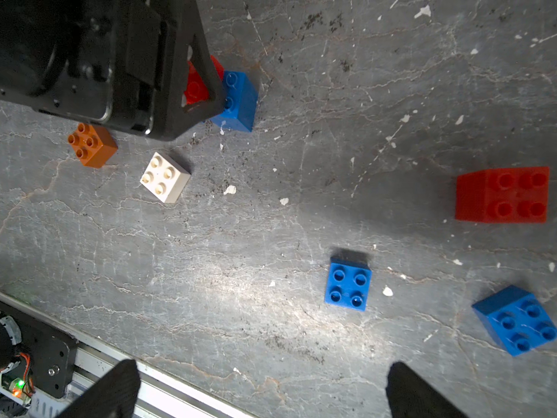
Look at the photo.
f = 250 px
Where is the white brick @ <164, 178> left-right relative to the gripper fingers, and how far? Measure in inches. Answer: Left 3.7in.
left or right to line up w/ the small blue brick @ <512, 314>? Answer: Right.
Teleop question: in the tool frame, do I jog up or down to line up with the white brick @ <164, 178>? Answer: Up.
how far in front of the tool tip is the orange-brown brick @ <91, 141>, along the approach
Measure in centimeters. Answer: 19.2cm.
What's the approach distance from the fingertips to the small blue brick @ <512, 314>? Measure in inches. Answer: 2.8in.
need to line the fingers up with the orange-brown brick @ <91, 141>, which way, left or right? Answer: Left.
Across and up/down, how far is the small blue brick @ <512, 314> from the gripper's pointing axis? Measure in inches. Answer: Right 6.7in; down 1.6in.
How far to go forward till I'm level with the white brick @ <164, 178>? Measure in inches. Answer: 6.3in.
